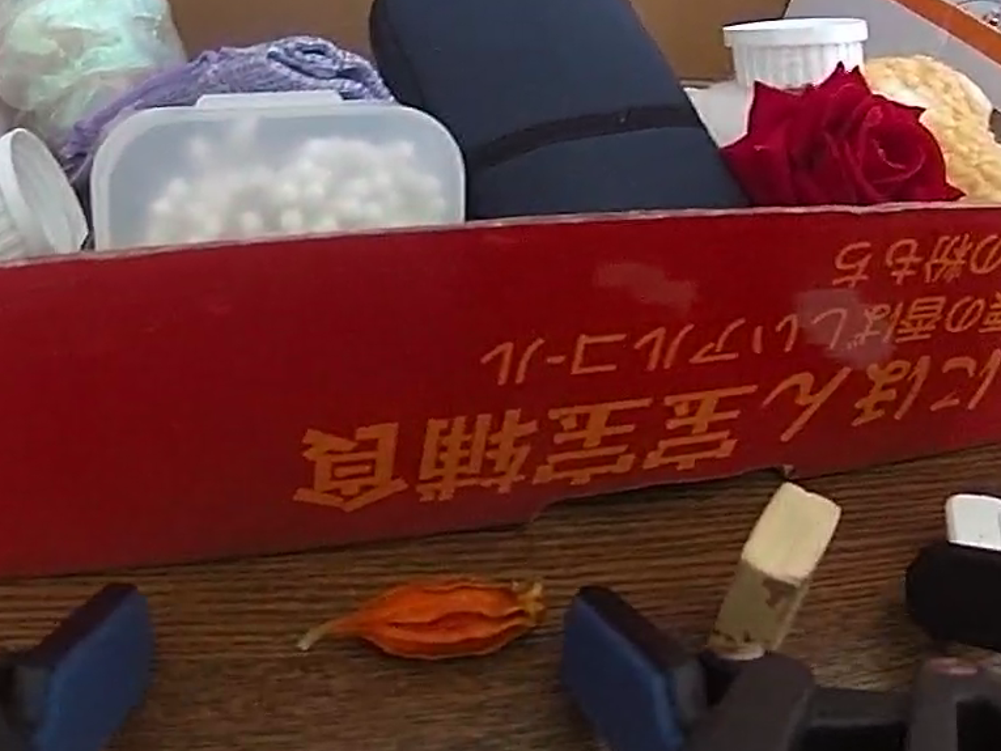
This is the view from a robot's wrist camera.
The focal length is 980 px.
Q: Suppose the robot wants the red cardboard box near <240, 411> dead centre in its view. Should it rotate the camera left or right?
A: left
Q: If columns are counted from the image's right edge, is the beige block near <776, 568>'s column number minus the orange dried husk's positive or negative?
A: negative
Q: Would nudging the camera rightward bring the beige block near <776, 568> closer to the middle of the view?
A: yes
